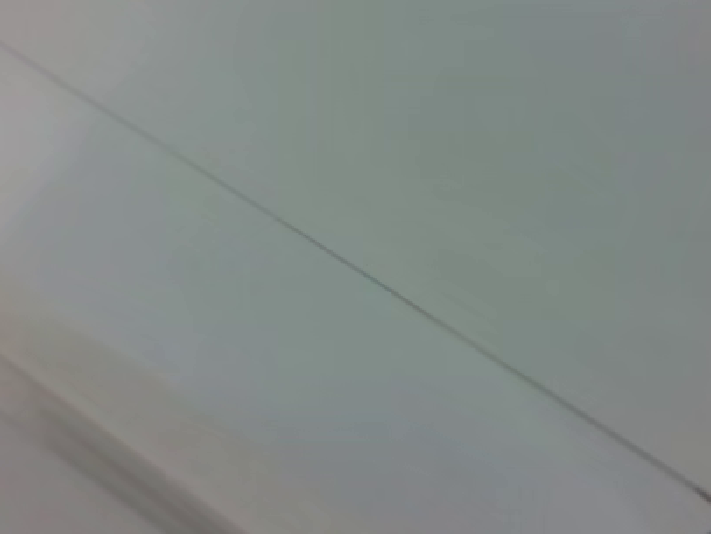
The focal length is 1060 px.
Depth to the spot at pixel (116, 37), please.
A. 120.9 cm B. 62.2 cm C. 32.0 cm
B. 62.2 cm
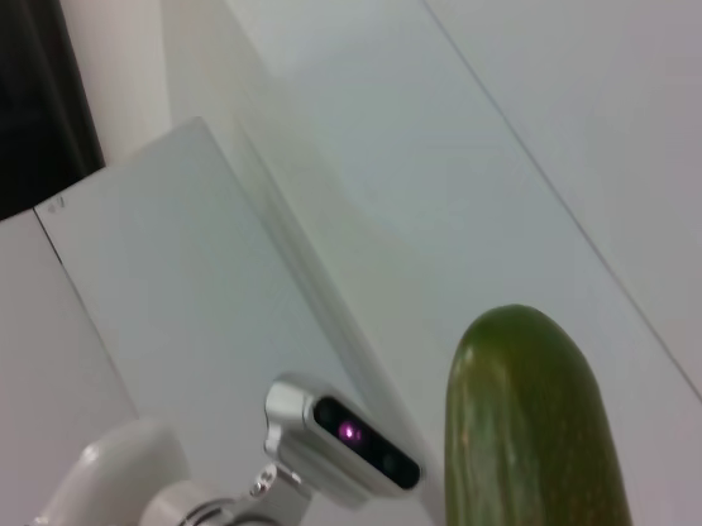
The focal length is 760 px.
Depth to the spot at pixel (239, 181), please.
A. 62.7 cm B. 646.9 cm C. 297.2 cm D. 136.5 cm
D. 136.5 cm
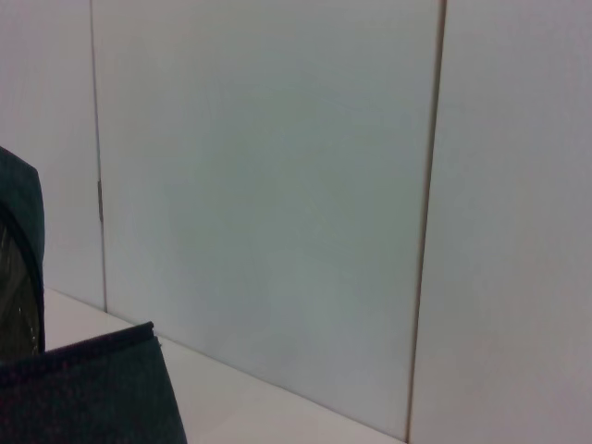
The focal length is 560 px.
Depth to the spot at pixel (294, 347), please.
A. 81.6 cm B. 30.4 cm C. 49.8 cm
C. 49.8 cm
